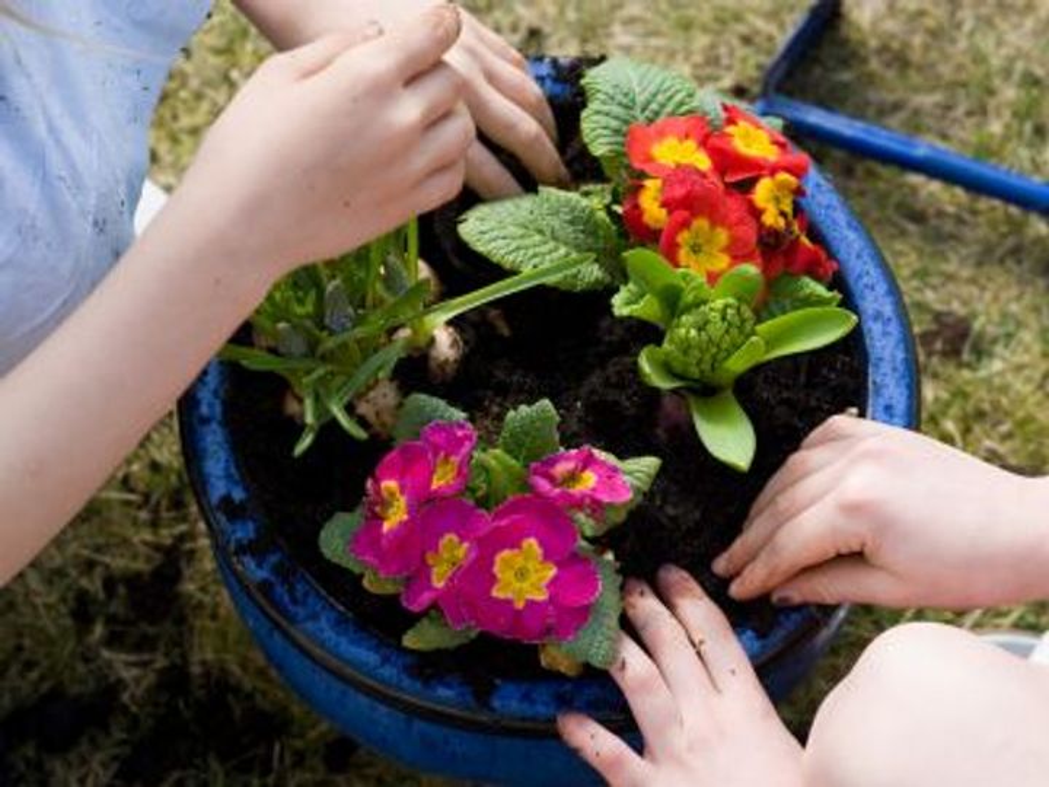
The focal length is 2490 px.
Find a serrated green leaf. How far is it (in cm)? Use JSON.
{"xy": [547, 236], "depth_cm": 100.5}
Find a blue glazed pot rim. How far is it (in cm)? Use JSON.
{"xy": [517, 695], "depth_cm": 95.8}
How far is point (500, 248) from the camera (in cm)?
99.6
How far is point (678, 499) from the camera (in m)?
1.00
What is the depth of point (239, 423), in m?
1.02
